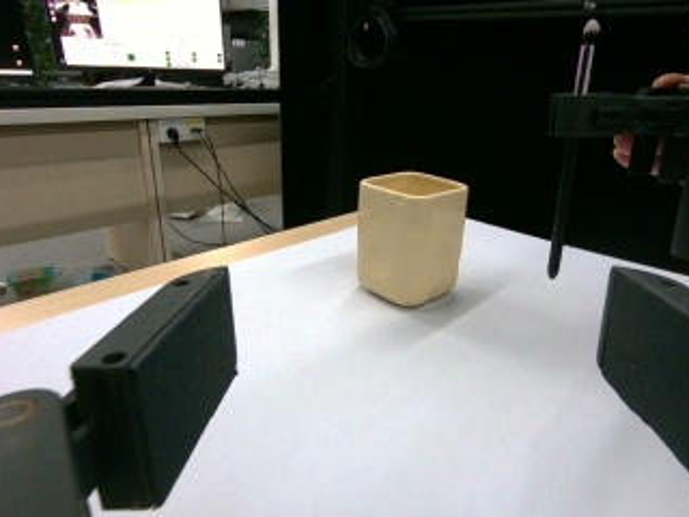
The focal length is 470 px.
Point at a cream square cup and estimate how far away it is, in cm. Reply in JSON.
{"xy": [410, 218], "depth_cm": 40.1}
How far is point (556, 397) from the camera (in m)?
0.33
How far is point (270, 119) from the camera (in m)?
1.81
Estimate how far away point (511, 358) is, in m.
0.37
